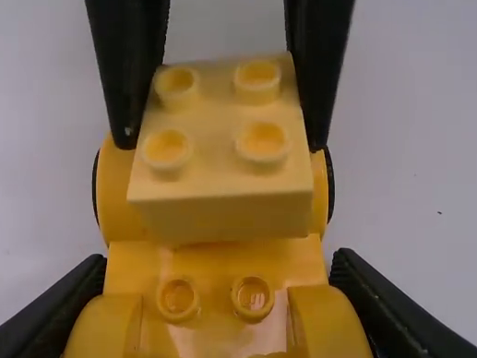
Q: Operator question: how far should I jog the arm left/right and up/down to center on the pale yellow brick? I need it in centimeters. Leave out the unit. Use signs: + is left and up.
A: -0.1, 4.3
Q: depth from camera for the pale yellow brick
I need it in centimeters. Leave out the unit.
A: 6.7
